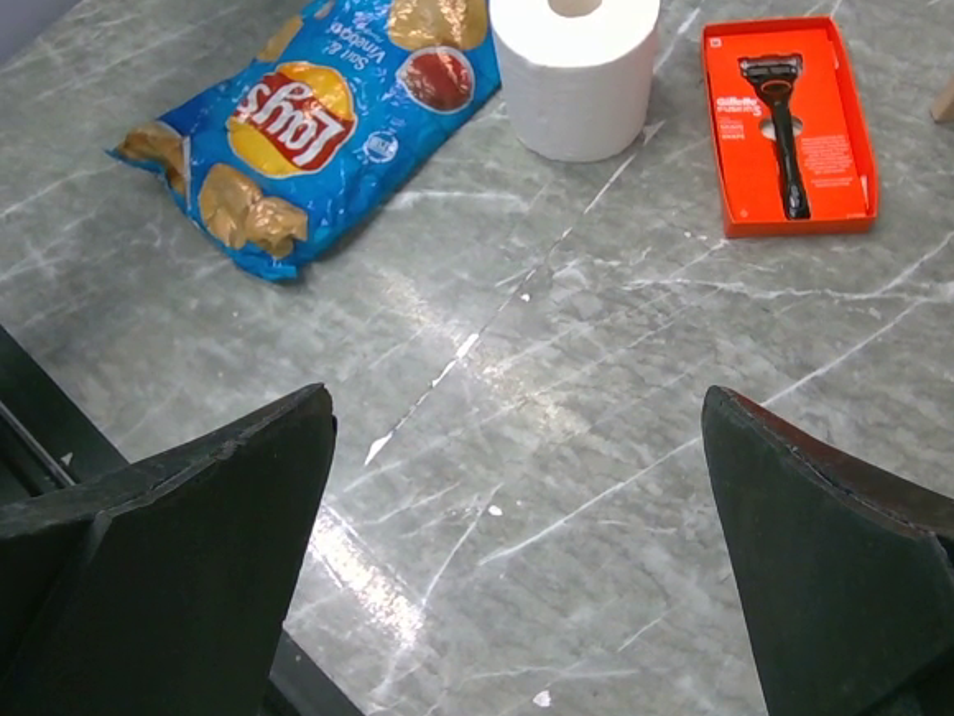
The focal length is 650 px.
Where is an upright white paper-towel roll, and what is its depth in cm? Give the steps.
Pixel: (576, 45)
Edge pixels: (495, 48), (657, 48)
Apparent size = 657 - 495 = 162 px
Physical size ≈ 10.2 cm
Distance = focal length * physical size / apparent size = 650 * 10.2 / 162 = 40.9 cm
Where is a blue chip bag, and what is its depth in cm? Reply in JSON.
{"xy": [306, 104], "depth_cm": 47.4}
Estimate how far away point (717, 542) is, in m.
0.38
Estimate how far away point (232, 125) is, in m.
0.48
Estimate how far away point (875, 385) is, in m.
0.41
